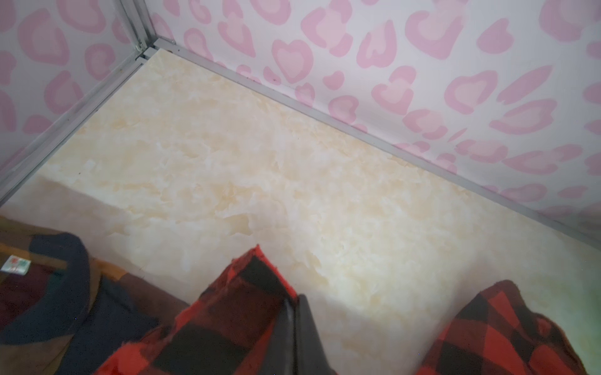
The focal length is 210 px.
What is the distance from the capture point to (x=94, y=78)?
14.65 inches

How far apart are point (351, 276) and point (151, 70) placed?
45.0 cm

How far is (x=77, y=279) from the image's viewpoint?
0.199 m

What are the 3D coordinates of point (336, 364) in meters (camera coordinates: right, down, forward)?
(0.053, 0.198, 0.252)

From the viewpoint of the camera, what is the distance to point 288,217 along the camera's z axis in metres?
0.310

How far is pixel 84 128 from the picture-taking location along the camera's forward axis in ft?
0.995

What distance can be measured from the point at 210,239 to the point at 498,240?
0.474m

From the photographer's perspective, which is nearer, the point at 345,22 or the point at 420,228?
the point at 345,22

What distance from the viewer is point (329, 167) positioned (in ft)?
1.163

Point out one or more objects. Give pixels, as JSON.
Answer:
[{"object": "dark plaid shirt", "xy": [48, 292]}]

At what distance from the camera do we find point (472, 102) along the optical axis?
0.309 m

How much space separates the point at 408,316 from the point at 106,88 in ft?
1.953

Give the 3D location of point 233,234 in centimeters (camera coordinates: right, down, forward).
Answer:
(-8.1, 6.0, 28.6)

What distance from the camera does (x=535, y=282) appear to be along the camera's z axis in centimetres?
34.6

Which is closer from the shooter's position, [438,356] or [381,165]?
[438,356]

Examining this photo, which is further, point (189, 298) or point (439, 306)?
point (439, 306)

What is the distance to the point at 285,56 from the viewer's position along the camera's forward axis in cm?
35.4

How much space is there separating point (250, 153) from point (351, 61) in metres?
0.205
